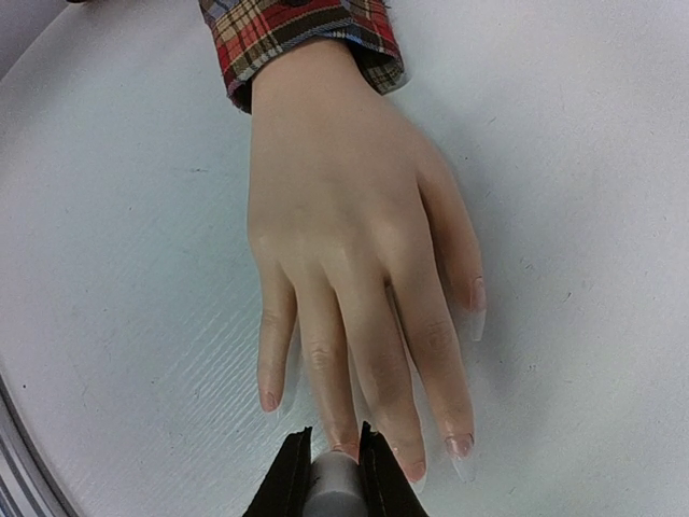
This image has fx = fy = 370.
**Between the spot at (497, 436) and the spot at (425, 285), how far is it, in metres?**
It's about 0.077 m.

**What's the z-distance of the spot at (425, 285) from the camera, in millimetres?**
125 mm from the camera.

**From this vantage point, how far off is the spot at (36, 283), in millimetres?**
190 mm, roughly.

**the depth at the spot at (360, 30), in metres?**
About 0.147 m.

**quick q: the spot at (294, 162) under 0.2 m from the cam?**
Yep.

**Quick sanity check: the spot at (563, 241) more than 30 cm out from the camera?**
Nope.

